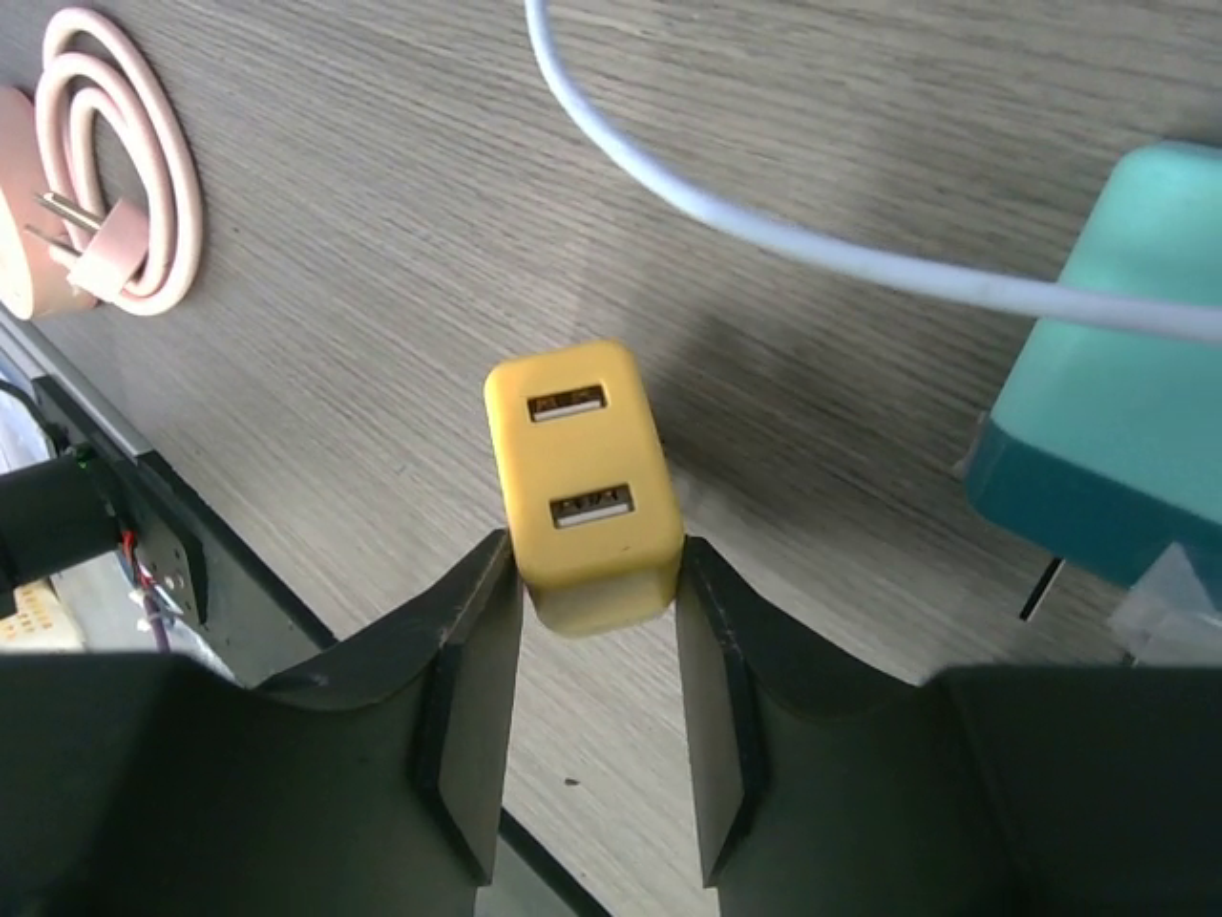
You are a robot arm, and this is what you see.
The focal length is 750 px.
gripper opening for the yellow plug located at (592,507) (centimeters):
2.8
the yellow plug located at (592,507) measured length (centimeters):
5.1
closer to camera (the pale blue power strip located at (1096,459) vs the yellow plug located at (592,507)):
pale blue power strip
